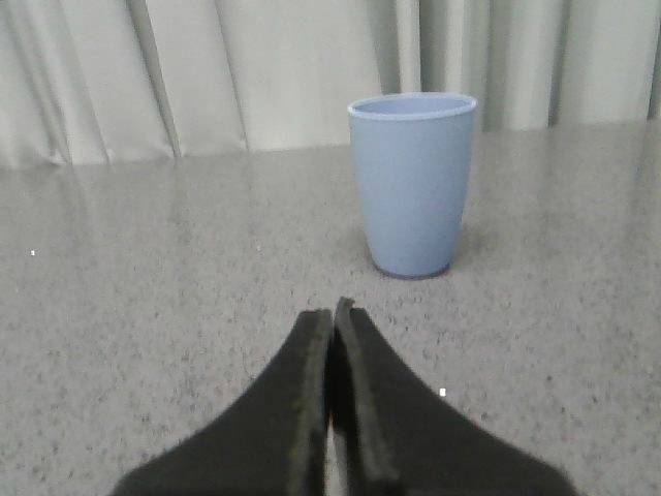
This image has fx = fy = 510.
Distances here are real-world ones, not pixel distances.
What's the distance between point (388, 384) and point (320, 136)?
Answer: 60.6cm
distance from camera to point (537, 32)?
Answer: 64.0cm
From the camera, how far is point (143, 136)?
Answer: 64.8cm
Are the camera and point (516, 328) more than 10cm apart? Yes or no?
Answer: yes
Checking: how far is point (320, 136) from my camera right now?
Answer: 67.1cm
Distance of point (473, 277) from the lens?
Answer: 32.9cm
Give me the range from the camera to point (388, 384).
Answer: 8.3cm
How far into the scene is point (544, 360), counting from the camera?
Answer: 24.8cm
